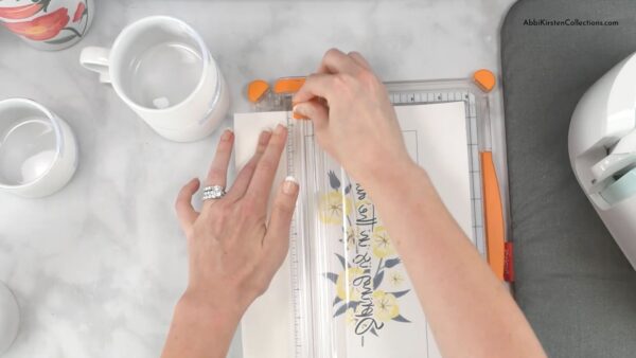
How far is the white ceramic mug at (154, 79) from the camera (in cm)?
53.4
